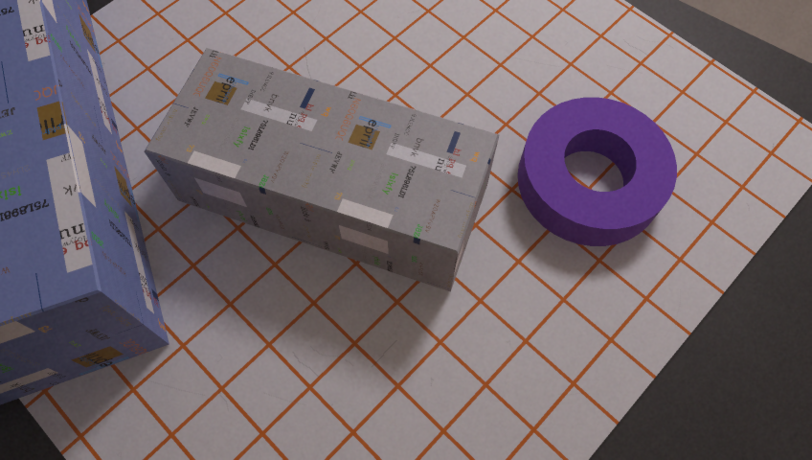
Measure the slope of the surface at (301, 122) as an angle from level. About 0°
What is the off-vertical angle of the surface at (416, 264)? About 0°
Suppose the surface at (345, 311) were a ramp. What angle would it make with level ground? About 0°
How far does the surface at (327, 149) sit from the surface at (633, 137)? About 13.9 centimetres
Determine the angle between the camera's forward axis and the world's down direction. About 24°
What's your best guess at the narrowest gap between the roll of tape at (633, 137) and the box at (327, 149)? About 1.5 centimetres
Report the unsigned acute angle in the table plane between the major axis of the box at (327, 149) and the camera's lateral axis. About 20°
